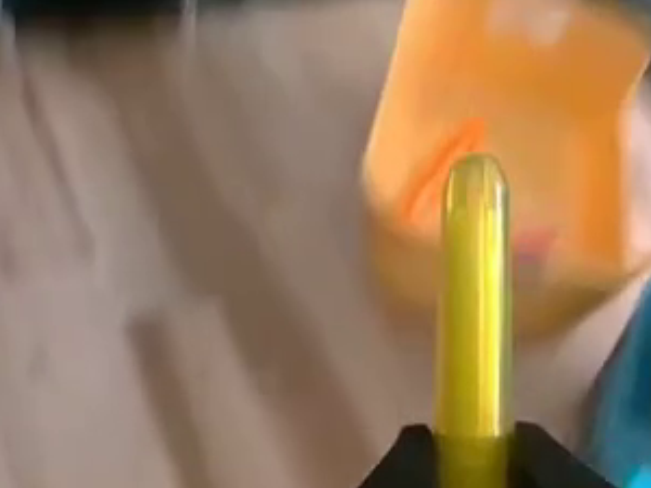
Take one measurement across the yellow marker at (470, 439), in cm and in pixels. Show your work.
Actual size ≈ 1.0 cm
Opposite edges: (437, 439), (508, 439)
Apparent size = 508 − 437 = 71 px
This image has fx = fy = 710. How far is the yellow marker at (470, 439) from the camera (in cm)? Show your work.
Depth = focal length × actual size / apparent size = 710 × 1.0 / 71 = 10.0 cm
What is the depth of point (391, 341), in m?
0.35
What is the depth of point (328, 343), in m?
0.35
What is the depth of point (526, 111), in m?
0.46
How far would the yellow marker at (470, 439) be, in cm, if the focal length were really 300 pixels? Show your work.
Depth = focal length × actual size / apparent size = 300 × 1.0 / 71 = 4.2 cm
